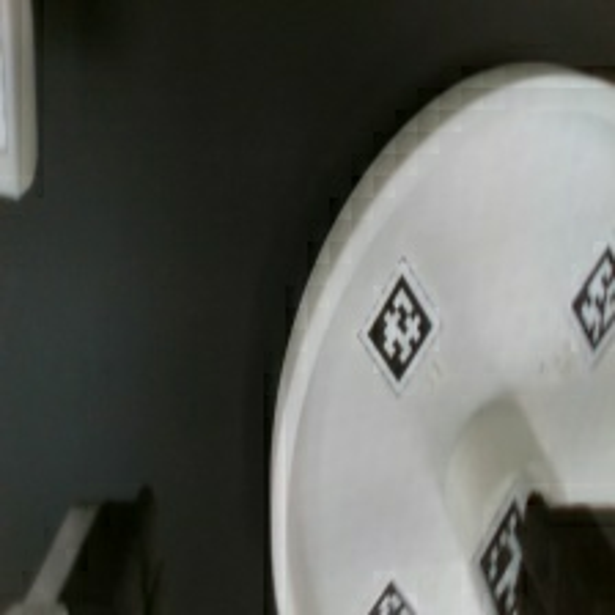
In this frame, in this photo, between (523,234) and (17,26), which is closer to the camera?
(17,26)

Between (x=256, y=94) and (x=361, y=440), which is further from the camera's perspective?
(x=361, y=440)

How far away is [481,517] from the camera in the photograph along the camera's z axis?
0.573 feet

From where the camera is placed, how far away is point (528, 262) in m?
0.180

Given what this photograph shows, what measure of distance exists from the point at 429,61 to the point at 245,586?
0.154 meters

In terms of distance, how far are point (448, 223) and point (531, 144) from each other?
0.115 feet

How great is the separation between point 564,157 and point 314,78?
0.100 metres

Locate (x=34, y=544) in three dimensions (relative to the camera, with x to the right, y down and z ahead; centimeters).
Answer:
(-12.1, 5.9, 18.9)

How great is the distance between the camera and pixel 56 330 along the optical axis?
0.168 metres

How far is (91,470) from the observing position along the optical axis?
0.184m

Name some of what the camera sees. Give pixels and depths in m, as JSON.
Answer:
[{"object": "disc", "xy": [440, 248], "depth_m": 0.174}, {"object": "leg", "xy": [536, 462], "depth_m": 0.175}]

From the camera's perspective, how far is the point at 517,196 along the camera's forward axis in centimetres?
17.3

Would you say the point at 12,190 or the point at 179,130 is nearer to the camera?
the point at 12,190

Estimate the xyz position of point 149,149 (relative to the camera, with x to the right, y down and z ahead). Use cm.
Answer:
(-5.9, -3.1, 15.7)

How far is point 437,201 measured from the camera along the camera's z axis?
16.9cm

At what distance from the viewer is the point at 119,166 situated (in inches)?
6.19

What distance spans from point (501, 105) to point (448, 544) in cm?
12.0

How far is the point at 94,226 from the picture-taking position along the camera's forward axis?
16.1 cm
